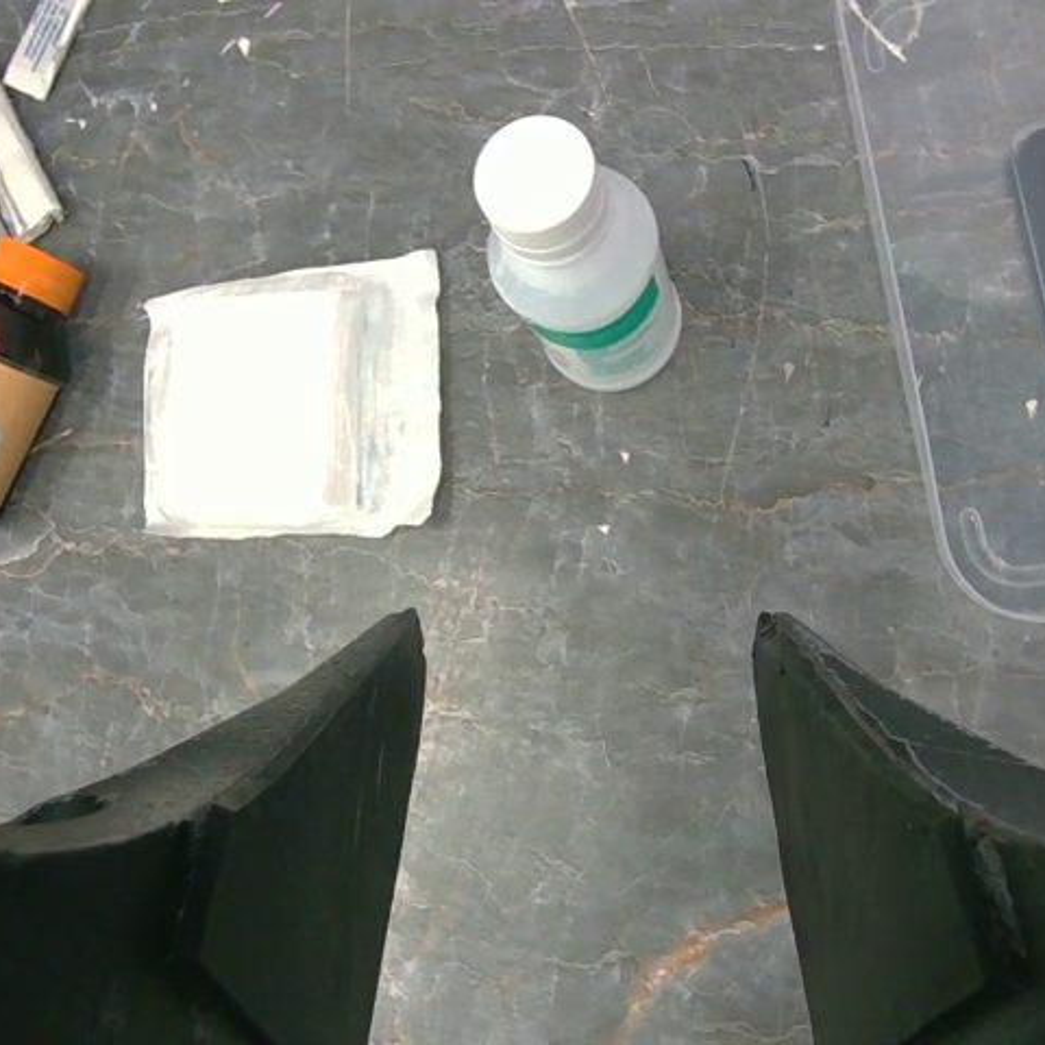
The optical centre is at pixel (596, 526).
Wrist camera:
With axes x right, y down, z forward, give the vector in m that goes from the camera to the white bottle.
(-0.006, -0.065, 0.223)
